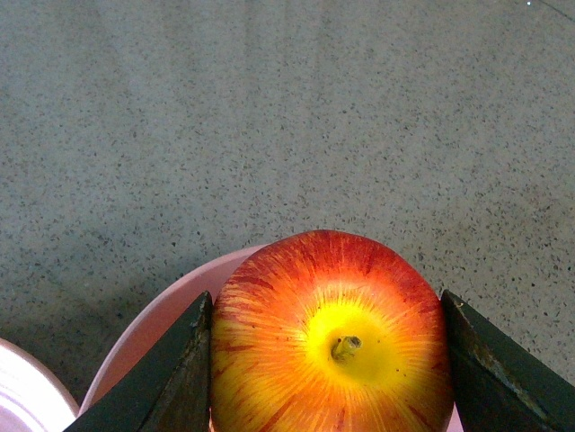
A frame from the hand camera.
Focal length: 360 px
quick q: the apple at (331,306) under 20 cm from the cam? Return JSON.

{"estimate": true}

Which is nearer in depth, the spot at (522,404) or the spot at (278,65)? Return JSON.

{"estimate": "spot at (522,404)"}

The spot at (354,301) from the apple at (331,306), distance? Use centimetres. Return JSON.

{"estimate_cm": 0.6}

Given the spot at (28,399) and the spot at (130,203), return the one closer to the camera. Return JSON.

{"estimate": "spot at (28,399)"}

Please tell me the depth of the spot at (252,149) as seen from the camera. Use centimetres. Return JSON.

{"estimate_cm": 24.0}

Give the depth of the spot at (348,414) relative to the camera. Use centimetres. Return JSON.

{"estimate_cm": 7.4}

